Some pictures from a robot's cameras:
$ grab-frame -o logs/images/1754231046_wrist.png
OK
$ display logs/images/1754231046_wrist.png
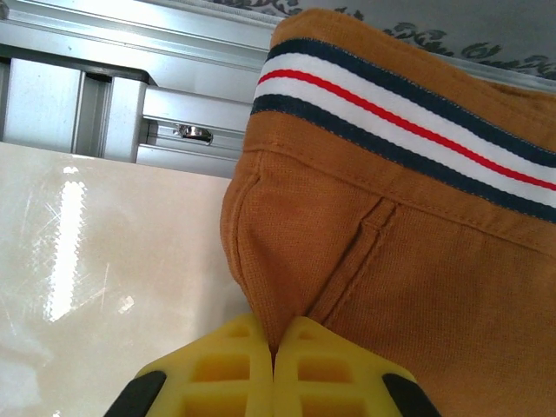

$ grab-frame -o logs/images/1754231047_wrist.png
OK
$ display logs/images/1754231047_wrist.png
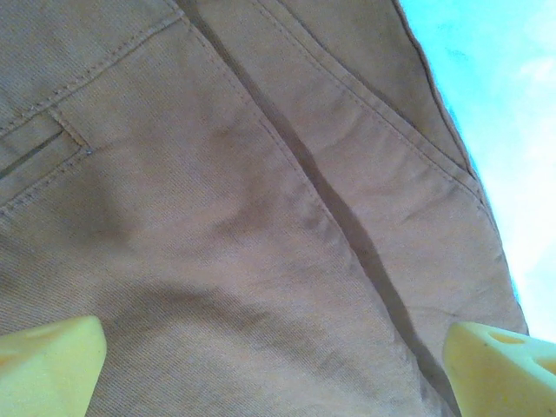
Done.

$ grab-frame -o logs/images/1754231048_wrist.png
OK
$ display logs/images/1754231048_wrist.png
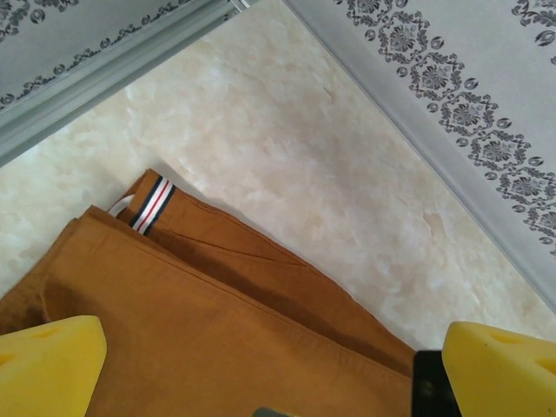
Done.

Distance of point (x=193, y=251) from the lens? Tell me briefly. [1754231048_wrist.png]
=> Its depth is about 32.8 centimeters.
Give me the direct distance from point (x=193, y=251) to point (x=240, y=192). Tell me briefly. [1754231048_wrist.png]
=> 8.2 centimeters
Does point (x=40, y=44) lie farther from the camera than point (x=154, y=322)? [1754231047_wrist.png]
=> No.
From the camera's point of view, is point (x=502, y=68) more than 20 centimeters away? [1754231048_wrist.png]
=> Yes.
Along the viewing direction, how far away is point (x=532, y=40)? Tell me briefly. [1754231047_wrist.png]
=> The camera is 14.8 centimeters from point (x=532, y=40).
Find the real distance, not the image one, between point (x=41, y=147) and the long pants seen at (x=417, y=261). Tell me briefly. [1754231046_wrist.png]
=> ~12.6 centimeters
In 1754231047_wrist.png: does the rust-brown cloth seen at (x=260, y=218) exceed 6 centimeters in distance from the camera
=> Yes.
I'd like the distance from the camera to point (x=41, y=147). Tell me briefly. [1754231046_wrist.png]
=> Roughly 10.5 centimeters from the viewpoint.
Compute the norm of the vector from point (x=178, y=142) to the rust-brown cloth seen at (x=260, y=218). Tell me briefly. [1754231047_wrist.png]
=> About 4.3 centimeters, straight-line.
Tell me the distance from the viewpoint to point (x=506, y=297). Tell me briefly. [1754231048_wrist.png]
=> 46.8 centimeters.
